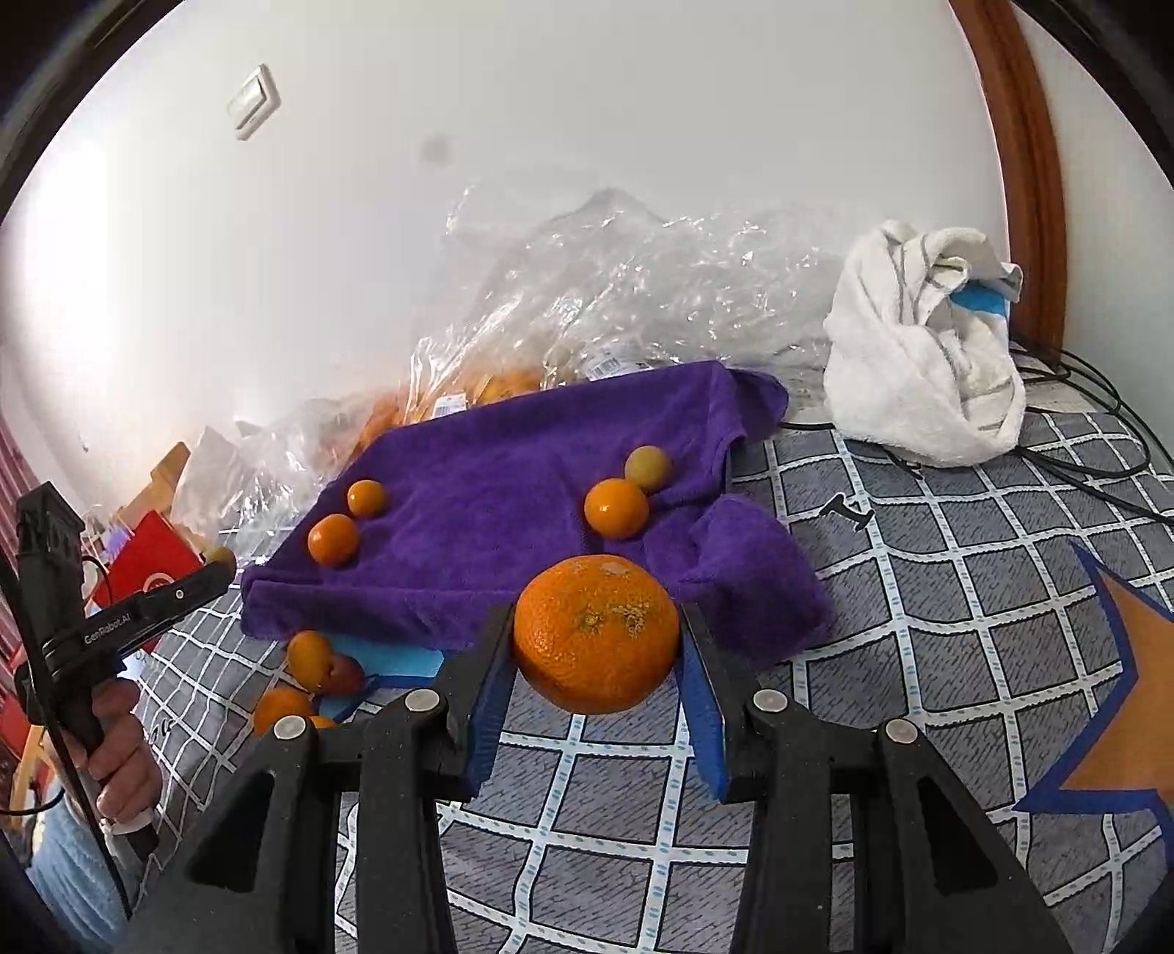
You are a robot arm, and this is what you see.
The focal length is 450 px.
**hey, quick one: if someone slid the orange at [596, 630] over to the purple towel at [486, 488], would it be getting closer to the camera or farther from it?**
Farther

**Is the orange at [596, 630] more than 7 cm wide from edge to edge? (Y/N)**
N

